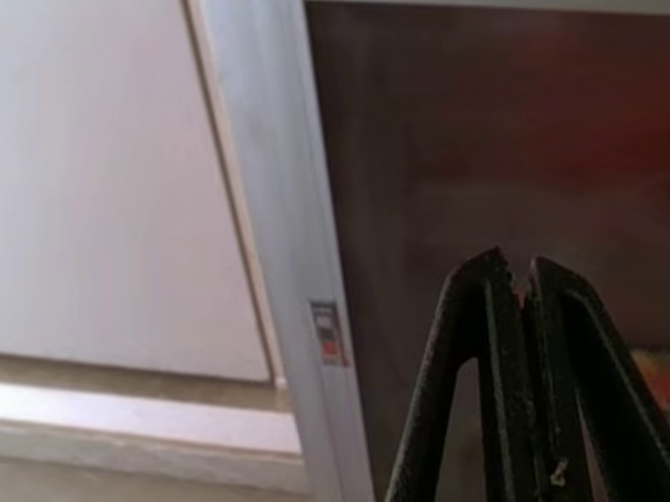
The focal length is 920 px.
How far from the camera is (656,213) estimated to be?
2.265 feet

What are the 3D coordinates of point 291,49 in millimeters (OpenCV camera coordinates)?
(-29, -142, 672)

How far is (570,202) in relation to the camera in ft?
2.31

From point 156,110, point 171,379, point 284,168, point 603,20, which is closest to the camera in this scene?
point 603,20

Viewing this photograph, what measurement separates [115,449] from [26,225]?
1.317 ft

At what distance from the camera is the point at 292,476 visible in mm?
1357

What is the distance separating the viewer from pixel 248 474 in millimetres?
1377

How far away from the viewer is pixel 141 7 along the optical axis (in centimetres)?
94.0

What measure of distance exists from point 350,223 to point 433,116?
131mm

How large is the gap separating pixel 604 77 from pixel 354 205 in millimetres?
226

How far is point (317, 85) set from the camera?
68.7 centimetres

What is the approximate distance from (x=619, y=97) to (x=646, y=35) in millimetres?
50

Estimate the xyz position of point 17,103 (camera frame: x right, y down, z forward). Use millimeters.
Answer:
(-338, -158, 1061)

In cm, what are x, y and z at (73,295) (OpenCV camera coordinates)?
(-33.6, 5.8, 125.7)

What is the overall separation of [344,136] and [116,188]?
0.48 m

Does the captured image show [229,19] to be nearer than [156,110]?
Yes

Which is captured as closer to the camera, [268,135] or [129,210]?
[268,135]

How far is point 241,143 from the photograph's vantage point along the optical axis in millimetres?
736

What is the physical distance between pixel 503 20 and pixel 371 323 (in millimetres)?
325

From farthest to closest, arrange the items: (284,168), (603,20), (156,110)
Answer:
1. (156,110)
2. (284,168)
3. (603,20)

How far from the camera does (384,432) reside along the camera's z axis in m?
0.96

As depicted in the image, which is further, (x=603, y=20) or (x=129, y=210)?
(x=129, y=210)

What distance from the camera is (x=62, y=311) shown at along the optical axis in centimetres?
128.7
